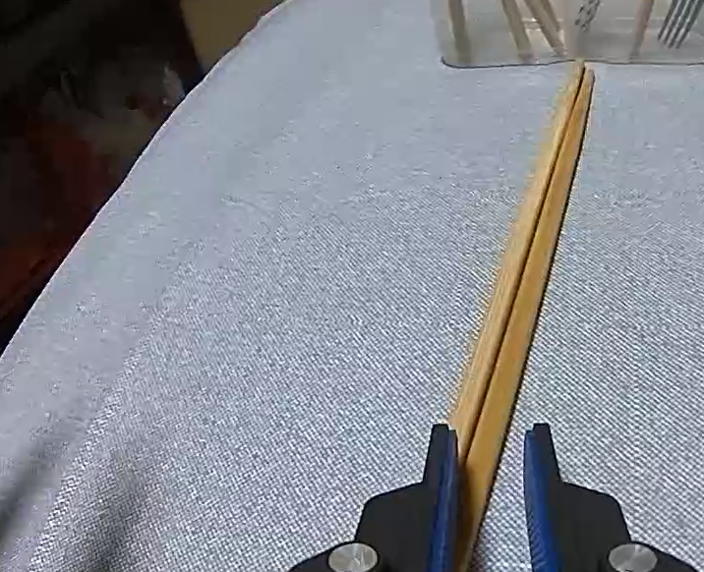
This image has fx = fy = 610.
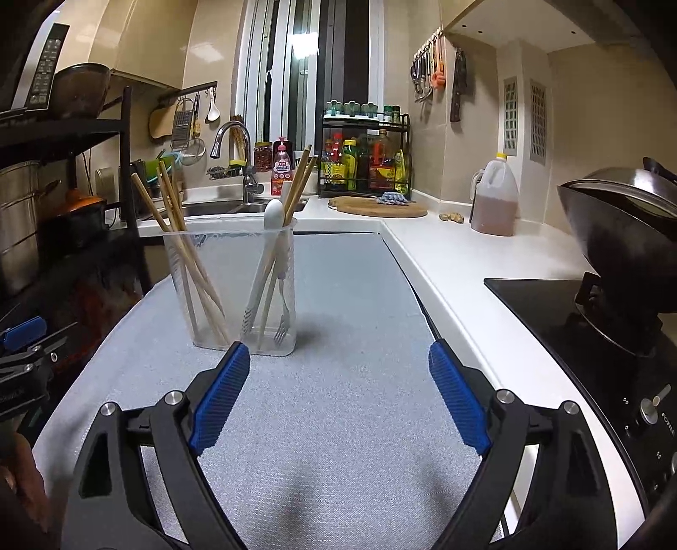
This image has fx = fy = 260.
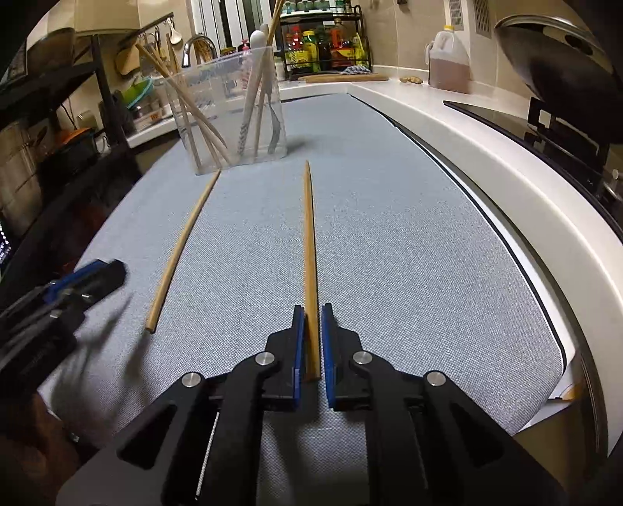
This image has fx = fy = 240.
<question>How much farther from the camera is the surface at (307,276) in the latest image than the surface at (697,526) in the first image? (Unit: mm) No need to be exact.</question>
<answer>49</answer>
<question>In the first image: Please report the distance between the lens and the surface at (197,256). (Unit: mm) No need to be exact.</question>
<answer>226</answer>
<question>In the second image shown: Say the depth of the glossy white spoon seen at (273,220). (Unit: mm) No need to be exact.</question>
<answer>226</answer>
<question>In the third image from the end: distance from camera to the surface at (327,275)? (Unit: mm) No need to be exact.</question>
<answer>196</answer>
